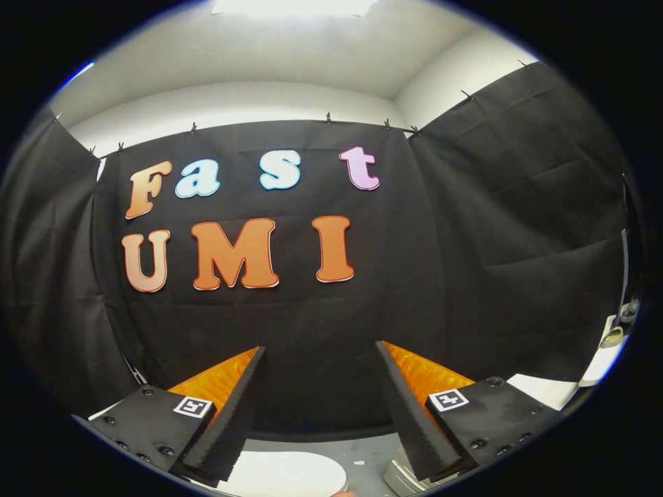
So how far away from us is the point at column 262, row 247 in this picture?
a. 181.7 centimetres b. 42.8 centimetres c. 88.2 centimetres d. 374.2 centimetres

c. 88.2 centimetres

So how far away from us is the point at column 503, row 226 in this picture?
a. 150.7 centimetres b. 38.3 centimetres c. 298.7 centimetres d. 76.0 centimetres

d. 76.0 centimetres

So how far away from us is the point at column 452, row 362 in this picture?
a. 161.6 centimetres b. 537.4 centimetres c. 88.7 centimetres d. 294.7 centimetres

c. 88.7 centimetres

